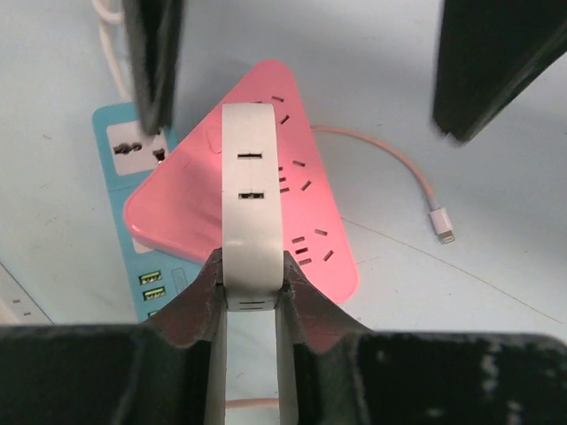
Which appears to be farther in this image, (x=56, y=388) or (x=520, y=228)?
(x=520, y=228)

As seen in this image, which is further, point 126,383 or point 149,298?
point 149,298

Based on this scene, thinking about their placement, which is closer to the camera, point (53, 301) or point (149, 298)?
point (149, 298)

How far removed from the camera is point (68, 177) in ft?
0.93

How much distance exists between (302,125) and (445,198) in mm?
100

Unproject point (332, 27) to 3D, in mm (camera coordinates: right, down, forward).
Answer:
(34, -128, 266)

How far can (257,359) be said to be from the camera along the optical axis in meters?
0.25

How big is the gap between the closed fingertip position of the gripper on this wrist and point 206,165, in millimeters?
81

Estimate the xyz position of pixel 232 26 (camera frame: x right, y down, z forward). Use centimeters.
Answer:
(-3.8, -13.7, 27.7)

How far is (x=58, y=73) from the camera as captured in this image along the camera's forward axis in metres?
0.29

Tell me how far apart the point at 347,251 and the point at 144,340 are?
18.9 cm

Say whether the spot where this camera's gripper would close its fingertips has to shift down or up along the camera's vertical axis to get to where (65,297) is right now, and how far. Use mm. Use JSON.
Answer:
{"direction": "down", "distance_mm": 44}

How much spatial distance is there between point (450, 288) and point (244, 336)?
0.433ft

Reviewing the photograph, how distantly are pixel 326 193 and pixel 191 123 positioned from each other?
117mm

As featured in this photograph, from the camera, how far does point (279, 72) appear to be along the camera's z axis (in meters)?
0.23

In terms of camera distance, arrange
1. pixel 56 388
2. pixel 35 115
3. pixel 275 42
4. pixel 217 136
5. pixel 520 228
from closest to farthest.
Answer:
pixel 56 388 < pixel 217 136 < pixel 520 228 < pixel 275 42 < pixel 35 115

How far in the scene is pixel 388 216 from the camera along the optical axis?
246mm

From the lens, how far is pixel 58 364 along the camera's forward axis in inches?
1.21

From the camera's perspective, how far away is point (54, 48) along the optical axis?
298 mm

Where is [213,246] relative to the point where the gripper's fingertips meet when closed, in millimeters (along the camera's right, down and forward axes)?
(-26, -1, 52)

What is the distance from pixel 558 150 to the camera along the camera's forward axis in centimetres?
23.7

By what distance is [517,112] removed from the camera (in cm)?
24.3

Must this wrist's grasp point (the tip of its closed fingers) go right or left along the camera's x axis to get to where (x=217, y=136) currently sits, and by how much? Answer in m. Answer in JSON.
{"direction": "left", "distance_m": 0.026}

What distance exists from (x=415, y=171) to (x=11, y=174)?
0.30 m

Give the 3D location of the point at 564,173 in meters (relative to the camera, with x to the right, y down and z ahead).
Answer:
(0.167, -0.023, 0.235)

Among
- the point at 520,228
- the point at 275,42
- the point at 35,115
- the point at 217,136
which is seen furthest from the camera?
the point at 35,115

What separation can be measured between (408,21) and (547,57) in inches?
7.53
